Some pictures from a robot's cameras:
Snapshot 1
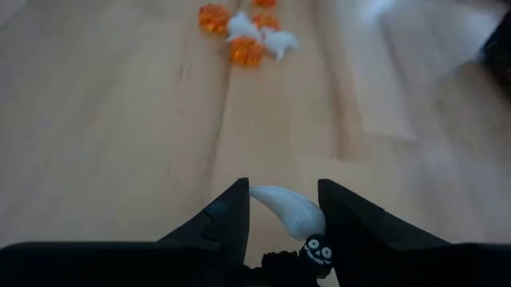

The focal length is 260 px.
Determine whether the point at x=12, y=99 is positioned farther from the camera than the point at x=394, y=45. no
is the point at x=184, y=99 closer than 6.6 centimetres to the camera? no
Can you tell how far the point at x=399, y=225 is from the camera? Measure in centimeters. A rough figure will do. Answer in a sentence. It's roughly 7 centimetres from the lens.
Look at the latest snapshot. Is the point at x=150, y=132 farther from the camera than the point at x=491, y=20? no
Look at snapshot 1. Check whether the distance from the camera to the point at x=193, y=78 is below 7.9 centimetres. no
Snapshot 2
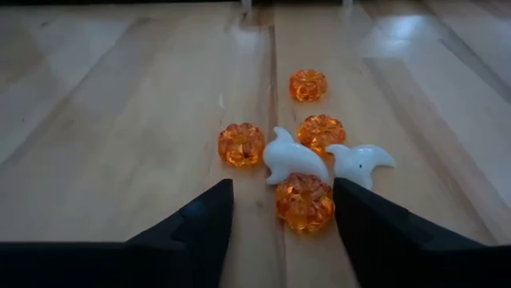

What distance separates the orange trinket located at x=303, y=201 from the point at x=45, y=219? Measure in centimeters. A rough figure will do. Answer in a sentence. That's roughly 11 centimetres.
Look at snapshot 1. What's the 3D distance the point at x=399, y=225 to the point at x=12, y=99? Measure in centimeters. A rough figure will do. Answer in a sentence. I get 18 centimetres.
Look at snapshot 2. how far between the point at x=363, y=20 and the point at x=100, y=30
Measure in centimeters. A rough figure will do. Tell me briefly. roughly 24 centimetres
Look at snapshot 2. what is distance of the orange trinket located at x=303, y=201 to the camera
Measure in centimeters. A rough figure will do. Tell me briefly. Looks like 10 centimetres.
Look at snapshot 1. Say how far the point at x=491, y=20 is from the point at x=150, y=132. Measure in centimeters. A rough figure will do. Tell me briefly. Looks like 44 centimetres.
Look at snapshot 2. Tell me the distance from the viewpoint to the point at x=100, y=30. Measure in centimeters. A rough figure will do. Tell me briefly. Somewhere near 24 centimetres.
